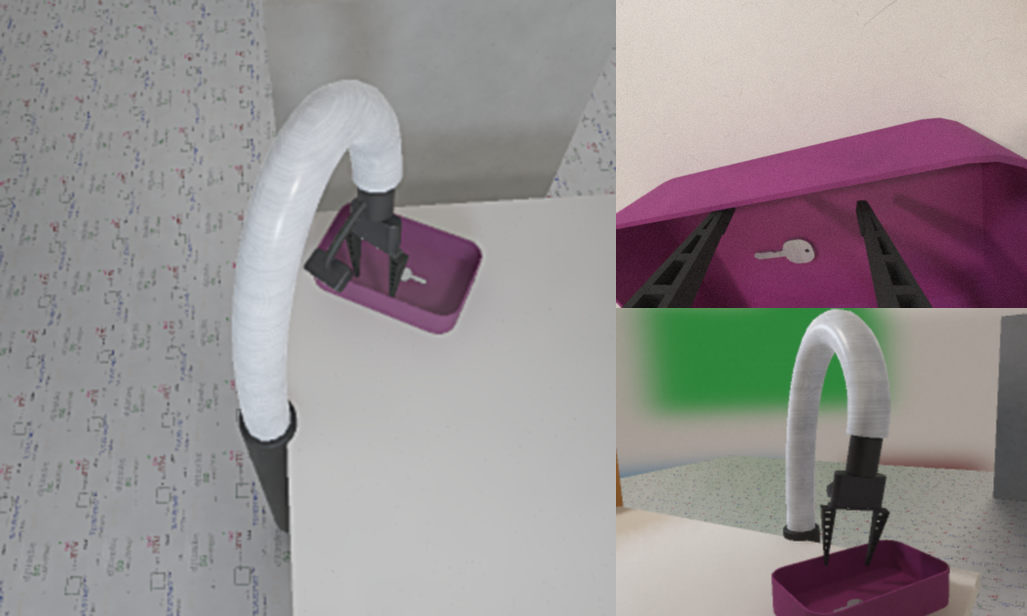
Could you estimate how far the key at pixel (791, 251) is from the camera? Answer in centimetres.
approx. 18.3 centimetres
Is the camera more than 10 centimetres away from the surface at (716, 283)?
yep
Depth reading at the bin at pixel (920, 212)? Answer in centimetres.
approx. 15.7 centimetres
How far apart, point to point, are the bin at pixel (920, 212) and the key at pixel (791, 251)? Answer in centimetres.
approx. 10.8 centimetres
